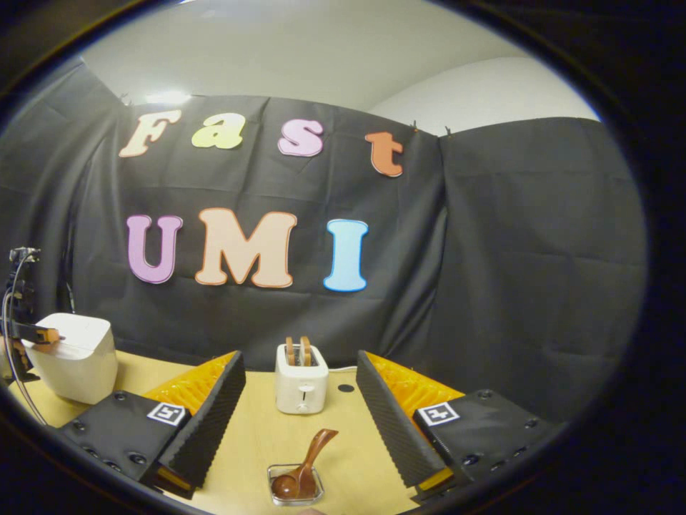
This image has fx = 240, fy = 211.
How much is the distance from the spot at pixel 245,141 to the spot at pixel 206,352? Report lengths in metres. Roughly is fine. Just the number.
0.99

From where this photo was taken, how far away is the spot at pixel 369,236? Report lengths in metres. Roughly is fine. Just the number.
0.94

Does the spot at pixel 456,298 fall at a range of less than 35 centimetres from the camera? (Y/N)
N

